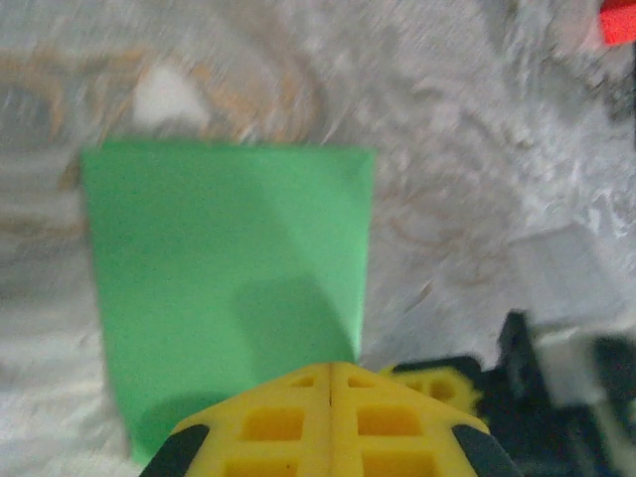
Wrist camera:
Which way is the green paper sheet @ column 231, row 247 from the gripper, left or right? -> Left
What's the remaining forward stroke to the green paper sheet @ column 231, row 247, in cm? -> ~5.0 centimetres
